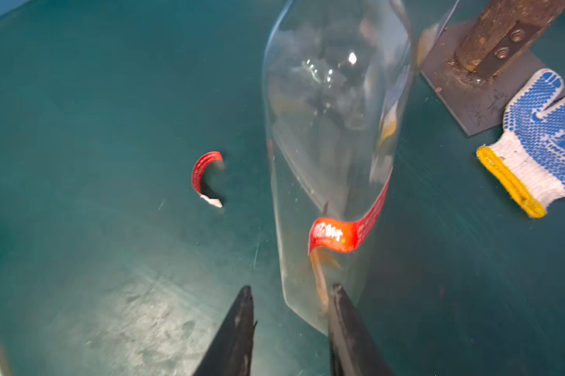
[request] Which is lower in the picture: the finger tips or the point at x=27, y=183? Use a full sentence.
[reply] The finger tips are lower in the picture.
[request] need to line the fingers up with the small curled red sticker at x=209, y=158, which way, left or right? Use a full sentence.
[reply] From the hand's current position, the small curled red sticker at x=209, y=158 is to the left.
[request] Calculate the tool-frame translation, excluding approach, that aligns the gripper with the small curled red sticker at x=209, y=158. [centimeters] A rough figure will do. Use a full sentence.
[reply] The in-plane displacement from the gripper axis to the small curled red sticker at x=209, y=158 amounts to 9 centimeters to the left and 4 centimeters down.
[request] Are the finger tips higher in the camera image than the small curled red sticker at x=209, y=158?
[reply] No.
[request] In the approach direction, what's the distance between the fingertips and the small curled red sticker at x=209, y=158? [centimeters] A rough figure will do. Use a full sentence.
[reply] The approach-axis offset between the TCP and the small curled red sticker at x=209, y=158 is 19 centimeters.
